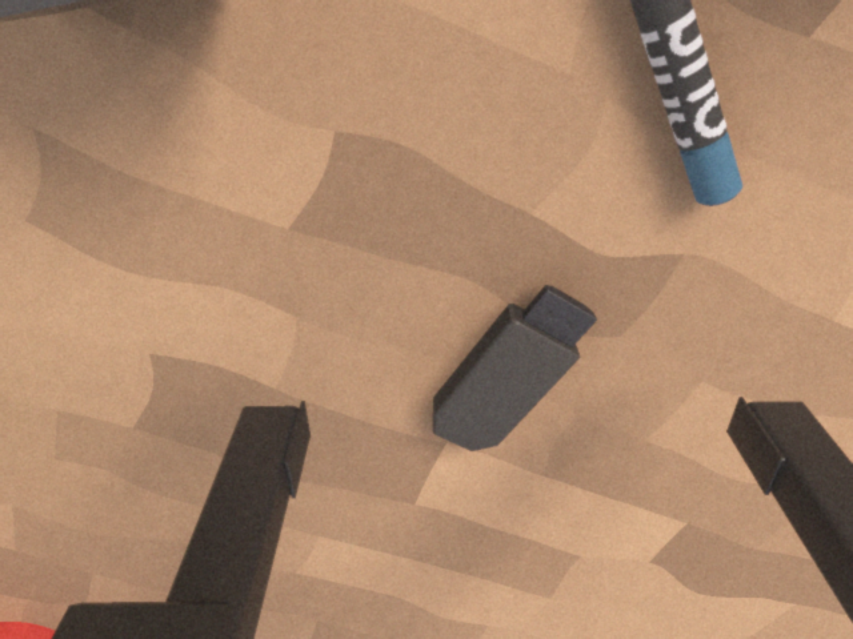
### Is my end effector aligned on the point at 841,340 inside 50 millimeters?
Nope

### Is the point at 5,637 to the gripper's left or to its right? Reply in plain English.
Left!

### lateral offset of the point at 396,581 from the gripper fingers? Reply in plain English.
Around 28 millimeters left.

